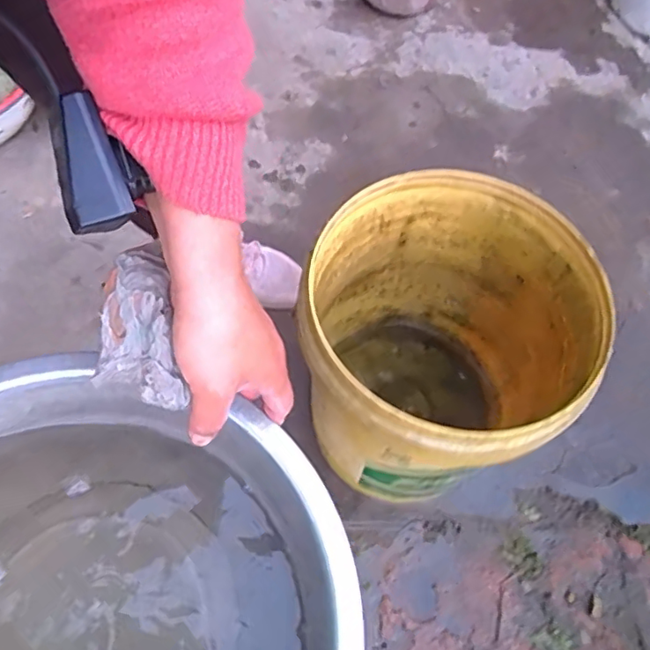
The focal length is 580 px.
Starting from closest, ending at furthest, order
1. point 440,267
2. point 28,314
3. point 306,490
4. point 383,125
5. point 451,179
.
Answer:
point 306,490 → point 451,179 → point 440,267 → point 28,314 → point 383,125

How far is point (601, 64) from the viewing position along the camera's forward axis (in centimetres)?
137.0

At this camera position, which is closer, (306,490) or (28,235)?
(306,490)

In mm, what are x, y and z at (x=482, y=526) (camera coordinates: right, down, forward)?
(230, 295, 845)

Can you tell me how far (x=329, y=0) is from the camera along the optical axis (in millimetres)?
1407

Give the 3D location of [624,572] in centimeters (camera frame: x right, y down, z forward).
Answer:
(43.6, 36.0, 84.2)

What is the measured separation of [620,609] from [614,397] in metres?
0.317

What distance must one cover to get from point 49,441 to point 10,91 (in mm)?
846

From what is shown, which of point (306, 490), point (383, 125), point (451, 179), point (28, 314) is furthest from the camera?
point (383, 125)

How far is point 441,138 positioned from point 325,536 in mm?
1012

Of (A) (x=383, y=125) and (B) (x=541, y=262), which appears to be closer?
(B) (x=541, y=262)

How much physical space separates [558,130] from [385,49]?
1.452ft

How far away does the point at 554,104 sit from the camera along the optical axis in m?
1.285

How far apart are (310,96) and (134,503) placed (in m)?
1.029

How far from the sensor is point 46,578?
40.6 centimetres

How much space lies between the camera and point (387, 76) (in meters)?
1.287

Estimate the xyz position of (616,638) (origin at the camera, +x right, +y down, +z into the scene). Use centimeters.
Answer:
(40.3, 43.4, 79.8)

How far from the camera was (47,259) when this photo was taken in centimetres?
100.6

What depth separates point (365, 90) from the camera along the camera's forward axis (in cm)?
126.4

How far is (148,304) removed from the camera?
0.347 meters

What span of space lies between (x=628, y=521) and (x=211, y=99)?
0.869 m

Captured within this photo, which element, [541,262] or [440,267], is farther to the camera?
[440,267]

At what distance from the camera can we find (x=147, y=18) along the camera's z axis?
0.898 feet
